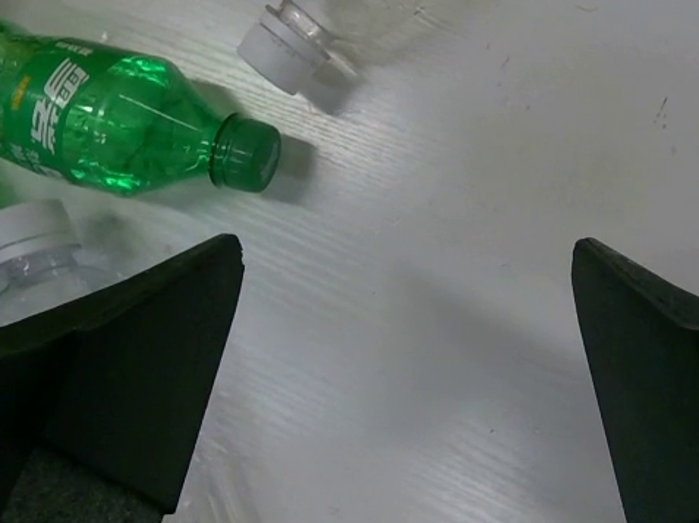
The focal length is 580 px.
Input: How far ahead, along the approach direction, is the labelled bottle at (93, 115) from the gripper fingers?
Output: 76 mm
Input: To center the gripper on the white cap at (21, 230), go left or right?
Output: left
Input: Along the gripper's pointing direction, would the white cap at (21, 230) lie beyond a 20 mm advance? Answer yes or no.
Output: yes
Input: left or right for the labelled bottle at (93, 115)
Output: left
